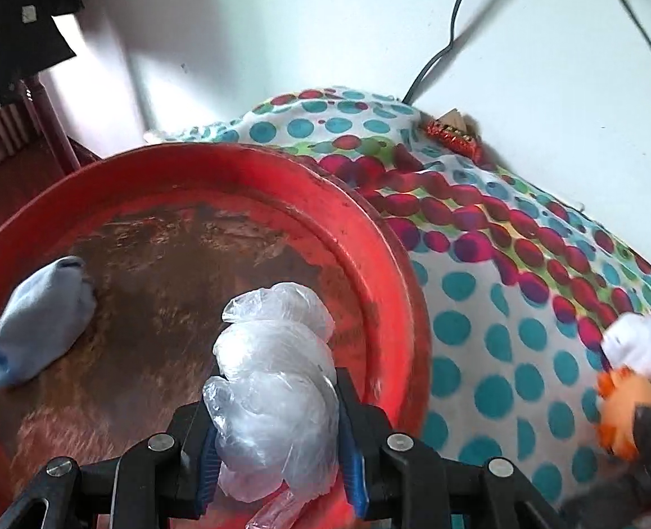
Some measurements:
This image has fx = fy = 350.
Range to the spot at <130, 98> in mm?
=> 757 mm
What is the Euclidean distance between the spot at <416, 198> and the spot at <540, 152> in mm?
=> 164 mm
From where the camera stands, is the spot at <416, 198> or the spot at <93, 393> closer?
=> The spot at <93, 393>
